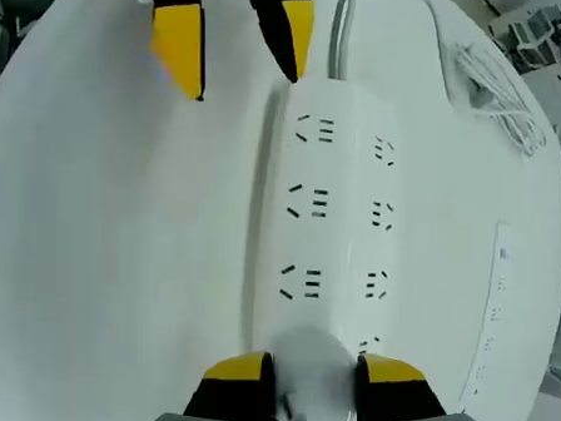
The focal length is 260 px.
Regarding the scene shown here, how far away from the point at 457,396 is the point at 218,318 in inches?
12.40

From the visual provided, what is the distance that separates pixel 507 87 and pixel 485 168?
0.484ft

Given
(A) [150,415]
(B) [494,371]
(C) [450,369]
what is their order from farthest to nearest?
(B) [494,371], (C) [450,369], (A) [150,415]

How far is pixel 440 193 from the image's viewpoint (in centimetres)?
22.2

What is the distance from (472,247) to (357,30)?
0.865ft

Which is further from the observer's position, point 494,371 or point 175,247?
point 494,371

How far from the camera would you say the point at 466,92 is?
0.857ft

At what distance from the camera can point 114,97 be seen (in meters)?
0.15

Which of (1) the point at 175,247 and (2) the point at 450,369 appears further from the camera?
(2) the point at 450,369

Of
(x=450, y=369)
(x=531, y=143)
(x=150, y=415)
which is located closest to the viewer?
(x=150, y=415)

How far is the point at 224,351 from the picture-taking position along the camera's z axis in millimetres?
153

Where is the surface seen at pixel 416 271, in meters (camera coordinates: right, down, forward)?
(0.118, 0.052, 0.204)

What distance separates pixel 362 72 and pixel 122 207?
21.9 centimetres

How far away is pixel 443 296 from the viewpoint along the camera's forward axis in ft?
0.70

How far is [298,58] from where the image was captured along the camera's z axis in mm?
131

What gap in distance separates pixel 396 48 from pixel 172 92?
0.748 ft

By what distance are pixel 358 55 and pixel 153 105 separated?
18.1 centimetres

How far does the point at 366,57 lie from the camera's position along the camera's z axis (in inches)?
8.38

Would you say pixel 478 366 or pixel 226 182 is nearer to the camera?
pixel 226 182

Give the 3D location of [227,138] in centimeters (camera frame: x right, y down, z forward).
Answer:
(-3.6, -4.8, 16.9)

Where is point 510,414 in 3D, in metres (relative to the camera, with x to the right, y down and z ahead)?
(0.504, 0.450, 0.279)

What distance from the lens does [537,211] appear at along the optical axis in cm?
32.0

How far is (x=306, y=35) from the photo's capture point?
126mm
